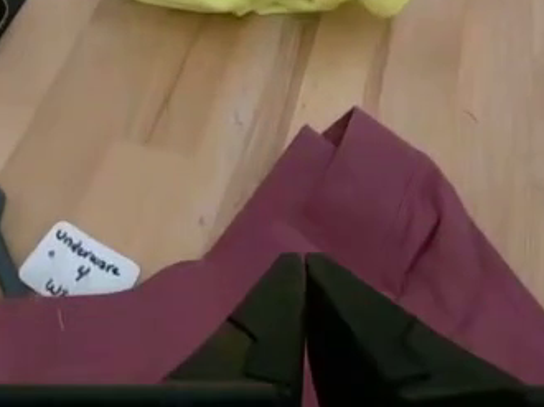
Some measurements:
Suppose you trimmed away the right half of the picture. Would most of the handwritten white tag seen at [83, 262] remain?
[A] no
[B] yes
Answer: [B] yes
If only the left half of the picture were kept, would the part of the maroon fabric seen at [379, 239] be cropped out?
[A] no
[B] yes
Answer: [B] yes
